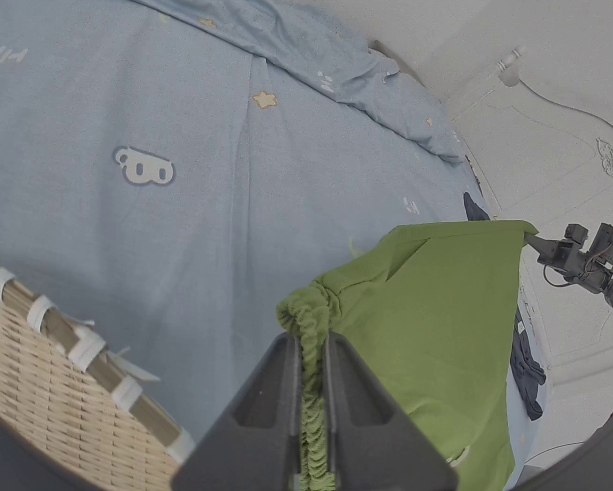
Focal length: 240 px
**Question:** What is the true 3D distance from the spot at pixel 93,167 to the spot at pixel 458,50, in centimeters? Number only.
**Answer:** 178.1

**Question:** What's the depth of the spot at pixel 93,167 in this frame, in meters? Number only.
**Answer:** 0.142

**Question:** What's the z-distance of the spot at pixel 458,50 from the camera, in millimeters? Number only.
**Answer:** 1024

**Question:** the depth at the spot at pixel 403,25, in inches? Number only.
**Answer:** 40.2

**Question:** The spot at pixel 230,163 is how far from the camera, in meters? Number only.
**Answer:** 0.220

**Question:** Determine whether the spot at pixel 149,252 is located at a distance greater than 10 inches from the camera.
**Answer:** no

